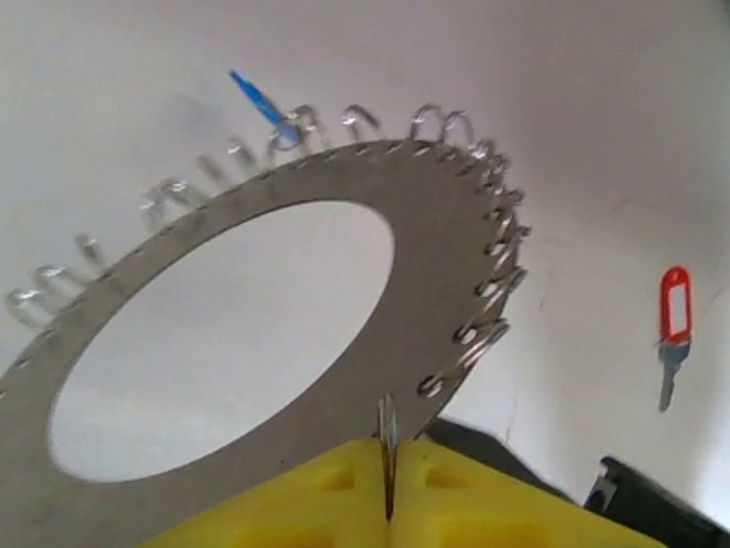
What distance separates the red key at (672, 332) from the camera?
That's 43.6 cm.

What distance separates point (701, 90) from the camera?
That's 39.8 cm.

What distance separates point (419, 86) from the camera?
That's 32.5 cm.

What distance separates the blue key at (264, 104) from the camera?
That's 29.7 cm.

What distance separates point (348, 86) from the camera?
That's 31.1 cm.

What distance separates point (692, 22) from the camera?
That's 38.3 cm.

